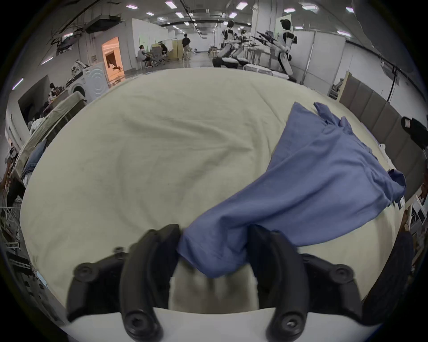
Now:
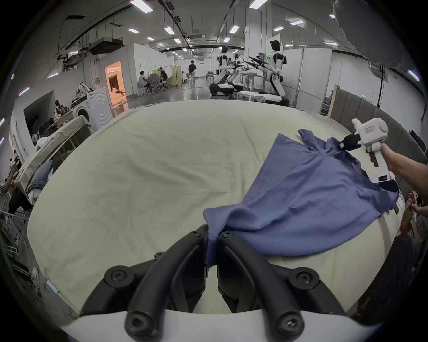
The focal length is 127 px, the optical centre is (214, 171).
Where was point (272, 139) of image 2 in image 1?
[288, 105]
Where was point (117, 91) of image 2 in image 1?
[114, 67]
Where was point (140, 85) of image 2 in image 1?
[139, 59]
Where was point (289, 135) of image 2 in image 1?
[305, 106]
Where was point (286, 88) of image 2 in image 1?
[294, 68]
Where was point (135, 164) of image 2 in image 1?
[132, 121]
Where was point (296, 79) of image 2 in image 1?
[304, 61]
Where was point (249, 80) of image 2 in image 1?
[255, 56]
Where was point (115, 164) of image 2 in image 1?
[109, 125]
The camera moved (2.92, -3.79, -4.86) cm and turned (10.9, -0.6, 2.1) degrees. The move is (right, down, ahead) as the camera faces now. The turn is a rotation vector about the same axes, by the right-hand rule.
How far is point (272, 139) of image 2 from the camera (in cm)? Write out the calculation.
Match in image 1: (288, 105)
Lens distortion: too large to triangulate
Estimated depth ~ 38.1 cm
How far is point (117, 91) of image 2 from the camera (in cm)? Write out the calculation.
Match in image 1: (114, 67)
Lens distortion: too large to triangulate
Estimated depth ~ 464.5 cm
